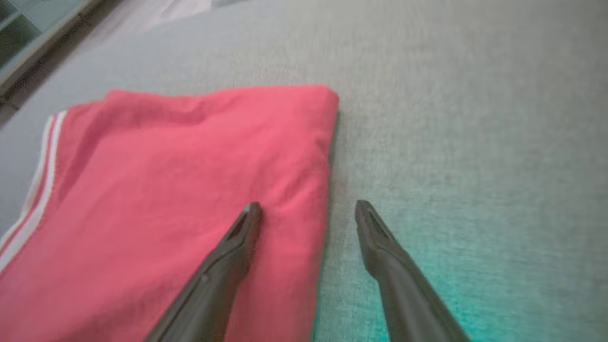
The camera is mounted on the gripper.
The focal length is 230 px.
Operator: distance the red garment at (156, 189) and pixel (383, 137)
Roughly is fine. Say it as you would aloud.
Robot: one hundred twenty millimetres
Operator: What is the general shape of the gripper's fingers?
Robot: Narrow, with blunt tips
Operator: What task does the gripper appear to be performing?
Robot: Handling or folding a cloth item
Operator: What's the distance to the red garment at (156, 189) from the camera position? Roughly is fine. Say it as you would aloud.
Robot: one hundred seventeen millimetres
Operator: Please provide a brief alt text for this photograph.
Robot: A folded red cloth with white stripes near one edge lies on a grey surface in front of two dark gripper fingers.
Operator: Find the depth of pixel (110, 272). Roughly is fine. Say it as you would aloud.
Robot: one hundred millimetres
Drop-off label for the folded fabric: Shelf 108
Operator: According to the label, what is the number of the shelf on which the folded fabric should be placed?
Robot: 108
